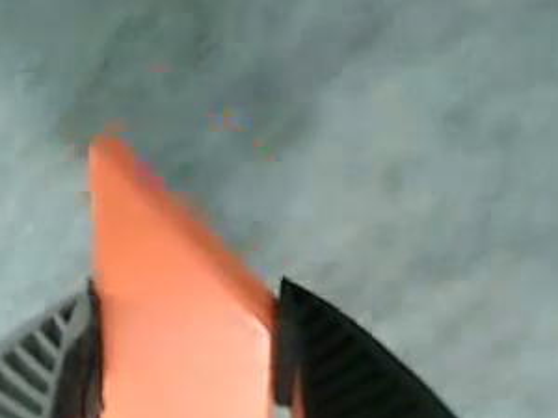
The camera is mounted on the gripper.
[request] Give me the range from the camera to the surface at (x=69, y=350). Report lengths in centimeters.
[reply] ~10.5 centimeters.
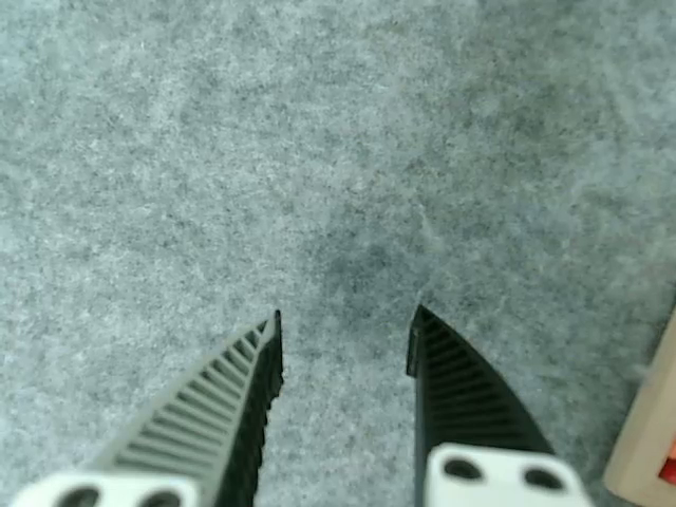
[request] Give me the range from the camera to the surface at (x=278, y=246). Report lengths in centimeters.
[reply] ~14.0 centimeters.
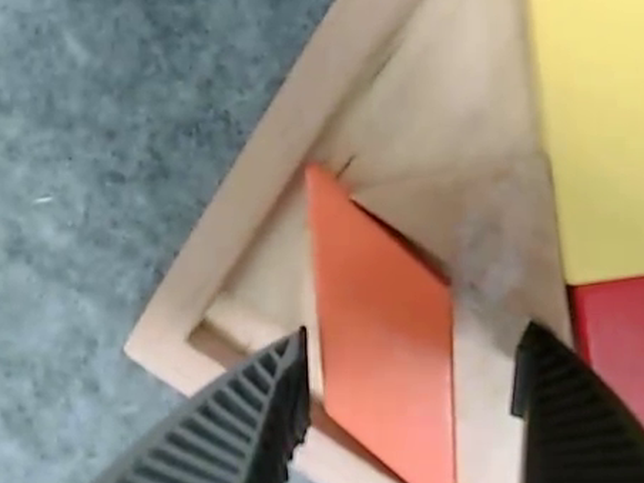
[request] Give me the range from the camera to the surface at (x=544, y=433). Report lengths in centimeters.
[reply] ~8.7 centimeters.
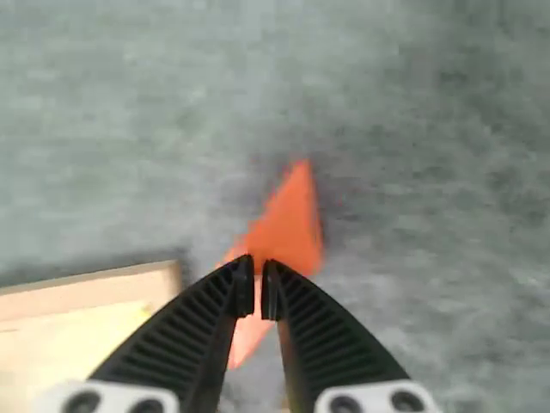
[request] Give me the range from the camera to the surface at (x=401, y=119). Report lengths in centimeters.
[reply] ~12.9 centimeters.
